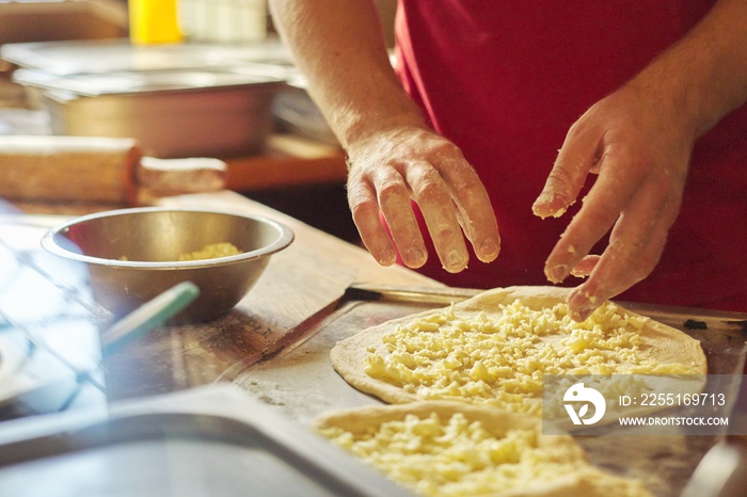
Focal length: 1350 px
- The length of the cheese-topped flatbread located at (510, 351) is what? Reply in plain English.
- Around 0.28 m, longest side.
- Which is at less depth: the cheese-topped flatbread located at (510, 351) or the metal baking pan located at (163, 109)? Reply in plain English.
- It looks like the cheese-topped flatbread is nearer.
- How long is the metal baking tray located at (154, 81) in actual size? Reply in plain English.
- Estimated 0.37 m.
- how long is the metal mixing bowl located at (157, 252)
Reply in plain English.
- It's about 0.21 m long.
